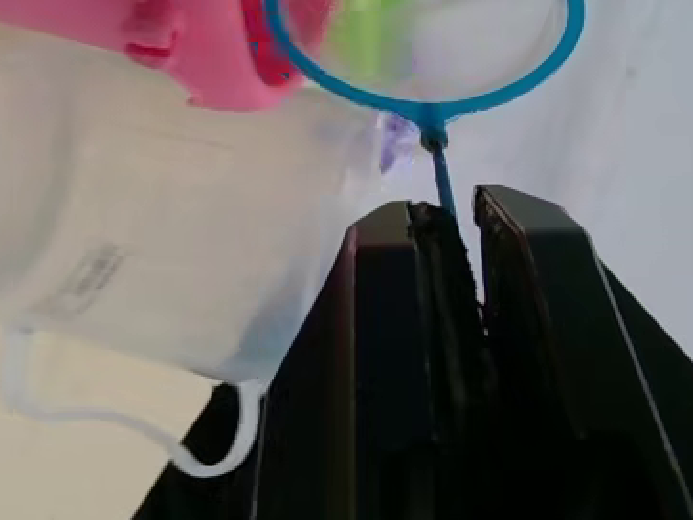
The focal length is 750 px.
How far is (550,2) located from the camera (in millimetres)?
178

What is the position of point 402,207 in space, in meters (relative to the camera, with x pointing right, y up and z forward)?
(0.007, 0.006, 0.089)

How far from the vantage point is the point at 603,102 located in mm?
631

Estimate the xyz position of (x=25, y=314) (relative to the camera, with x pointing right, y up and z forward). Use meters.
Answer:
(-0.096, -0.016, 0.229)

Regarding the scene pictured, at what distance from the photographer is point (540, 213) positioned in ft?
0.253

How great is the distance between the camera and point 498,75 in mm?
161

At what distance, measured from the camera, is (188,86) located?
15.6 centimetres

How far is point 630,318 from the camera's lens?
6.6 cm

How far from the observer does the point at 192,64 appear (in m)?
0.148

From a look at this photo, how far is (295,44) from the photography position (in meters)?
0.141

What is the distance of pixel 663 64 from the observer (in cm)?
61.0

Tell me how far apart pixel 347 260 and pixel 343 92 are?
75mm

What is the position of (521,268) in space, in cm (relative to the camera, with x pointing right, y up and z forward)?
(1.6, -0.1, 6.9)
